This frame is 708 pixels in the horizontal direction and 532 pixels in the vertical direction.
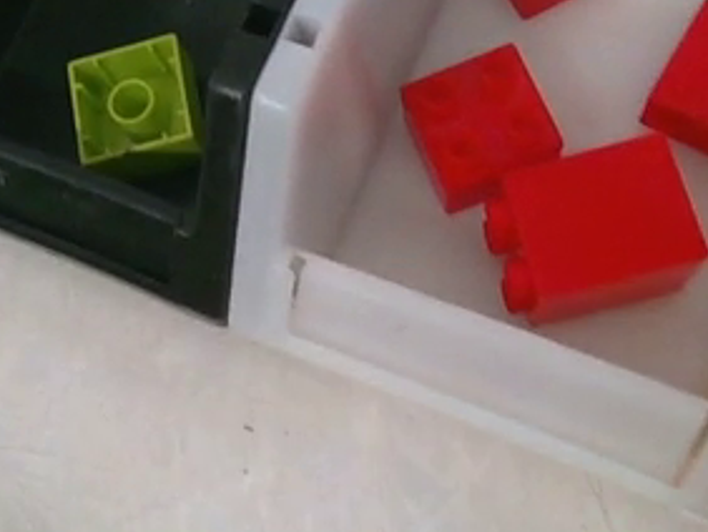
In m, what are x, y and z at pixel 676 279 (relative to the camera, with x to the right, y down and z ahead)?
(0.074, 0.003, 0.237)

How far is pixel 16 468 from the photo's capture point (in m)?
0.264

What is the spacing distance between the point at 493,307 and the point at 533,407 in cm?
4.7

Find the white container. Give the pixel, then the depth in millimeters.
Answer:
[468,362], 218 millimeters

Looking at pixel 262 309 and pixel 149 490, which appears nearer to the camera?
pixel 262 309

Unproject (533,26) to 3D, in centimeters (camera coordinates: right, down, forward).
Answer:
(4.9, -6.6, 27.8)

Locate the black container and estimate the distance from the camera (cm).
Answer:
(41,186), 24.0 cm

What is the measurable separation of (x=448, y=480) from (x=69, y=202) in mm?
117

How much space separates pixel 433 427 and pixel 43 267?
0.119 m

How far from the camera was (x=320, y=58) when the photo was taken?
199 mm

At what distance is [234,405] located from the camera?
262 mm

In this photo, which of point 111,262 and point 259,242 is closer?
point 259,242

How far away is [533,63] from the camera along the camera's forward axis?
0.276 metres

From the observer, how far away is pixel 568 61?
275 mm

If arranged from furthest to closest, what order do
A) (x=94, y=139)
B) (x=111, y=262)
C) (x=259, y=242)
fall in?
(x=94, y=139) > (x=111, y=262) > (x=259, y=242)

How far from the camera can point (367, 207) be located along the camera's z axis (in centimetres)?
27.0

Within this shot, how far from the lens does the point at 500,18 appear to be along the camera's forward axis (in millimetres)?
280

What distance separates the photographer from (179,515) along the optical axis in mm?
256

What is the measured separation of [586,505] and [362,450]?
0.056m
